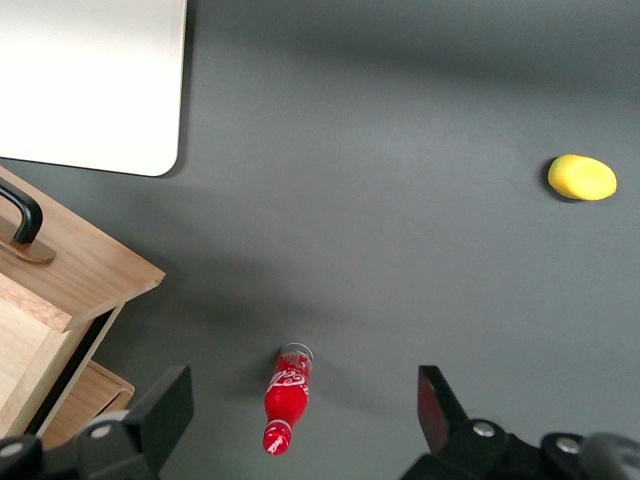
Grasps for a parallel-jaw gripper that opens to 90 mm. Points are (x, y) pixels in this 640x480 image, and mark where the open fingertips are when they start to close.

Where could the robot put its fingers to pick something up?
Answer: [[261, 408], [305, 436]]

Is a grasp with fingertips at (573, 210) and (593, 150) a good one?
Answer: Yes

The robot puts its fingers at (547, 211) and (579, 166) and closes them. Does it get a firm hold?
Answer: No

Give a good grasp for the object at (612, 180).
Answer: [[567, 205], [587, 152]]

